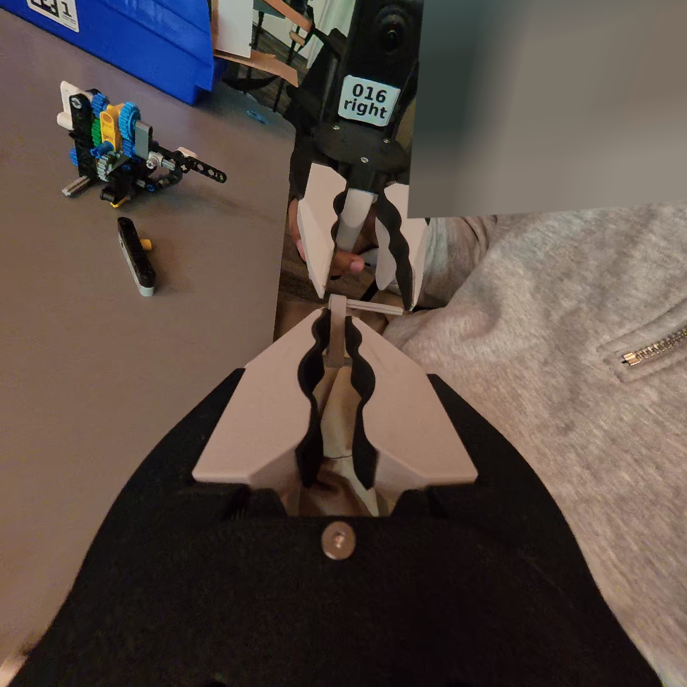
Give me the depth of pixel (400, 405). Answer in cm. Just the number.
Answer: 8.3
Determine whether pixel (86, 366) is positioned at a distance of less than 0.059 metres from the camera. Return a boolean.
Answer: False
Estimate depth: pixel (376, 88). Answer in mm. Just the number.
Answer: 197
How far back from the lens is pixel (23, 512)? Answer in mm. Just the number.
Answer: 103
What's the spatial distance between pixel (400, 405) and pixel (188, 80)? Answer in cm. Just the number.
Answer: 46.9
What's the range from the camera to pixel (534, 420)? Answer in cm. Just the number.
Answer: 17.0
